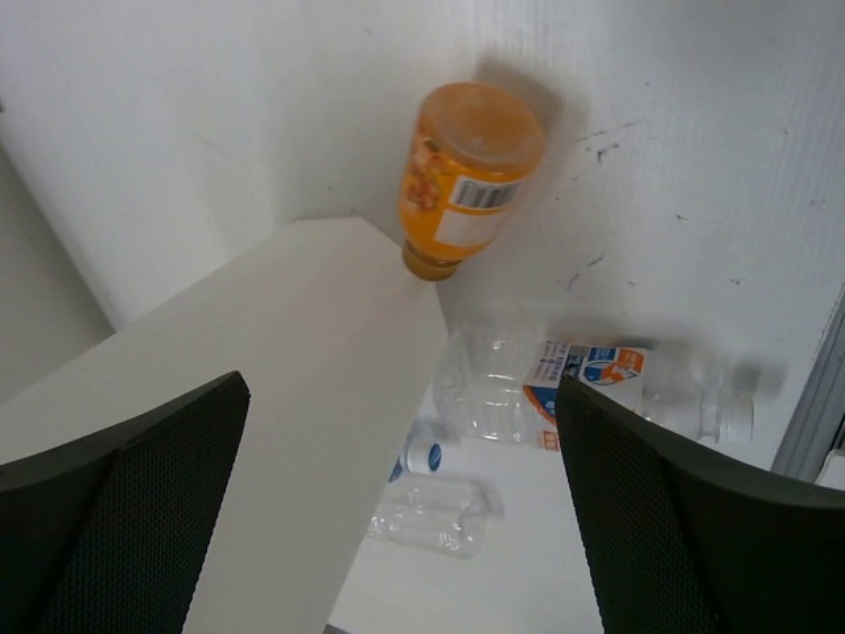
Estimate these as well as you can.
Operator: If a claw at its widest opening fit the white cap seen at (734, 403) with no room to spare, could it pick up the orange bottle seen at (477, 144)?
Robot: No
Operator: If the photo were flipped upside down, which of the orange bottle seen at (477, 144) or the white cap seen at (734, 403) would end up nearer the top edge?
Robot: The white cap
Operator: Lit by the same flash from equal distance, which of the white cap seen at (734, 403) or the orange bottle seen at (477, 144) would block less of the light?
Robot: The white cap
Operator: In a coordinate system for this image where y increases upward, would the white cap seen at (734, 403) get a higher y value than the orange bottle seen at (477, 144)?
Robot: No
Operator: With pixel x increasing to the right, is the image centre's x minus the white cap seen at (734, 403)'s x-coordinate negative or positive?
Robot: Negative
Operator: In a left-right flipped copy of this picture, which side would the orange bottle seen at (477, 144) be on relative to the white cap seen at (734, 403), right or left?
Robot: Right
